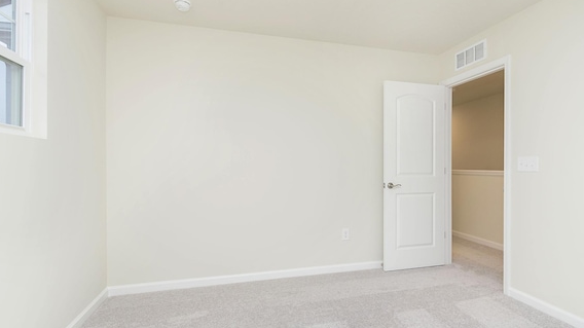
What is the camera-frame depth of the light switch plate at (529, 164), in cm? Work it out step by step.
Opposite edges: (517, 164), (538, 164)
True span across the view: about 17.8 cm
Span in pixels = 538 - 517 = 21 px
Focal length: about 290 px
Depth = focal length * true span / span in pixels = 290 * 17.8 / 21 = 245.8 cm
